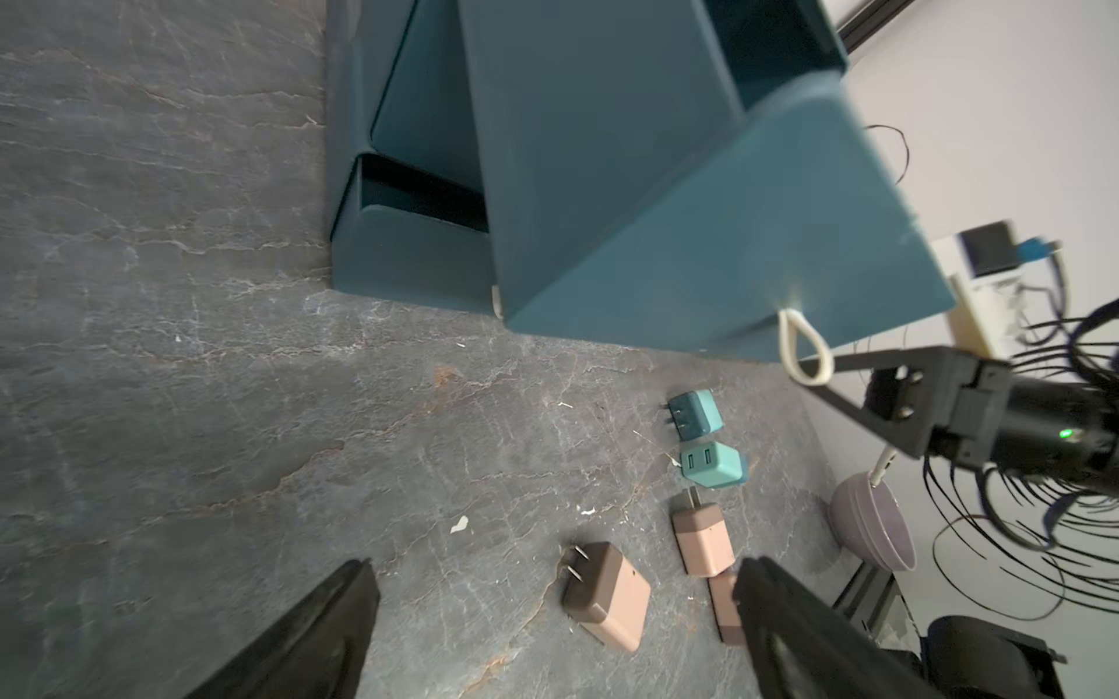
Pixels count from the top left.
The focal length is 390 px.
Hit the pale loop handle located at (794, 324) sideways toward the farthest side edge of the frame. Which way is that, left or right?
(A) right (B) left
B
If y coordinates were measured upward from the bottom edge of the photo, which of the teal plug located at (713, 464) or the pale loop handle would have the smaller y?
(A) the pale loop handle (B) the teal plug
B
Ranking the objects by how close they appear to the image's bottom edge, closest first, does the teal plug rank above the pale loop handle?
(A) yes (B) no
A
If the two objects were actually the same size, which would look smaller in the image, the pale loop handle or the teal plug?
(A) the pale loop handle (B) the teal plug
B
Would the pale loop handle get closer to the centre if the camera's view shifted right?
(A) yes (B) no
A
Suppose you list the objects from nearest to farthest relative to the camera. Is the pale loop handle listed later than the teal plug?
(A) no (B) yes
A
